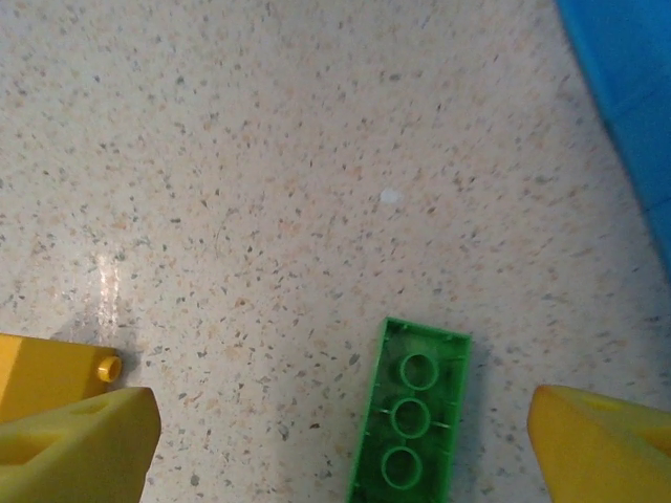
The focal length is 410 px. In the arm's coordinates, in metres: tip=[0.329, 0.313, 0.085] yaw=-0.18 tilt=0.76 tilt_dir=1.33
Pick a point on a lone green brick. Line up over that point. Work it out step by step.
Lone green brick: pixel (411, 414)
Spot straight below the gripper: (332, 397)
Offset right in the picture ≈ 0.028 m
Offset up in the picture ≈ -0.006 m
Picture right, in the arm's axes = (cos(yaw), sin(yaw)) = (cos(-0.18), sin(-0.18)) = (0.984, -0.179)
Picture up, in the arm's axes = (-sin(yaw), cos(yaw)) = (0.179, 0.984)
Move = offset right * picture right + offset up * picture up = 0.028 * (0.984, -0.179) + (-0.006) * (0.179, 0.984) = (0.026, -0.011) m
Target = tip + move = (0.329, 0.313) + (0.026, -0.011) = (0.355, 0.302) m
Distance to move = sqrt(0.026^2 + (-0.011)^2) = 0.028 m
Lined up before moving (within 0.02 m)? 0.028 >= 0.02, so no
